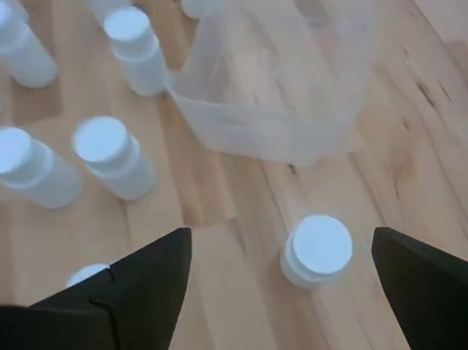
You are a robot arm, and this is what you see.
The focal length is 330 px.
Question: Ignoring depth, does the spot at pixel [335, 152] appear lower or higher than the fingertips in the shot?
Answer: Higher.

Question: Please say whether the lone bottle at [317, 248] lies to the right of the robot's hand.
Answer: Yes.

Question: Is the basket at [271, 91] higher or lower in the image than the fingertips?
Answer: Higher.

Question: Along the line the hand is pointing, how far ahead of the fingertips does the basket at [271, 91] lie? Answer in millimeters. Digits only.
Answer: 236

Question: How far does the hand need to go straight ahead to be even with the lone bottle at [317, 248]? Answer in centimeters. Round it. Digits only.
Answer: 7

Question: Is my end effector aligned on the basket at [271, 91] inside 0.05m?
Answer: Yes.

